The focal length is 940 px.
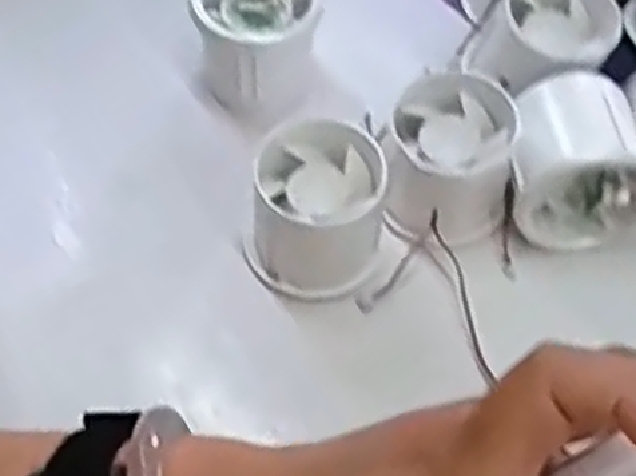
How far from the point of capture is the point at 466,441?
0.24 m

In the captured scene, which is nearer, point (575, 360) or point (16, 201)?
point (575, 360)

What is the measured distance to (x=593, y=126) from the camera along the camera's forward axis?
363 millimetres

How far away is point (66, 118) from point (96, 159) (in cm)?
2.8

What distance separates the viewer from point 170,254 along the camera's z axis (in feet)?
1.32

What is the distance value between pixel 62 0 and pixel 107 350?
0.19 meters

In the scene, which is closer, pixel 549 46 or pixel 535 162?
pixel 535 162

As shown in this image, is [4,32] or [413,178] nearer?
[413,178]

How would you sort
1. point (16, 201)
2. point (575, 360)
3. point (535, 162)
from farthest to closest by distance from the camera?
point (16, 201) > point (535, 162) > point (575, 360)

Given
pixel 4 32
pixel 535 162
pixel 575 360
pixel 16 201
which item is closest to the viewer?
pixel 575 360

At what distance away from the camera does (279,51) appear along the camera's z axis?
40.4cm

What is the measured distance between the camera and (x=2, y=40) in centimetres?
45.4

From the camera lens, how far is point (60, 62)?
1.451 feet

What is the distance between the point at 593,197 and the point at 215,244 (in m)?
0.16

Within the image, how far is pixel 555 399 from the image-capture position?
0.743 feet

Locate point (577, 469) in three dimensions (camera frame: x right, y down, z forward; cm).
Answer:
(6.9, 6.2, 25.5)

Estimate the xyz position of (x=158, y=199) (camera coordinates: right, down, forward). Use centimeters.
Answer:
(-7.0, -1.7, 41.0)

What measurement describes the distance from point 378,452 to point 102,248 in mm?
183

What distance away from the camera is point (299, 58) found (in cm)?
41.2

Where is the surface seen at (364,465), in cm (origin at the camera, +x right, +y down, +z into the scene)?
(1.3, 6.2, 25.9)

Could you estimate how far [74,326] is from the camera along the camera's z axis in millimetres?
386

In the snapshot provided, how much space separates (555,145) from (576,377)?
15.2cm

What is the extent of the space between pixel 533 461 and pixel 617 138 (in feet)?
0.54
